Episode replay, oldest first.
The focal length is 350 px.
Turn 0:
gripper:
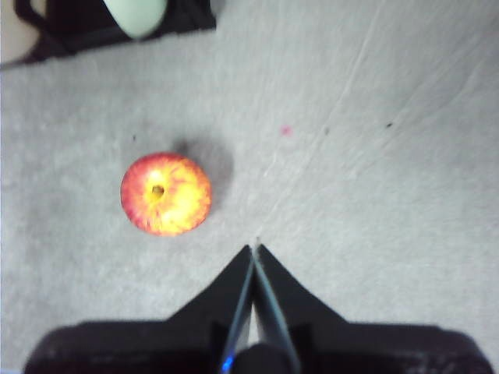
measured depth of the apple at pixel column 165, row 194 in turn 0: 0.29 m
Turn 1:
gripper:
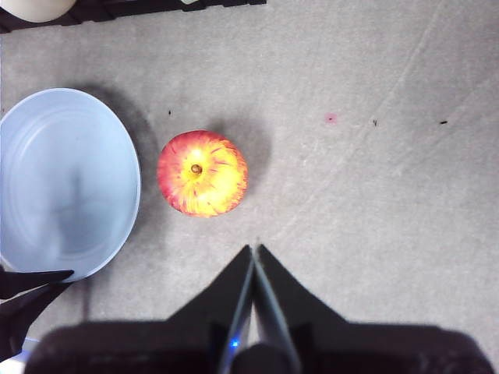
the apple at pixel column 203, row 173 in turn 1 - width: 0.08 m
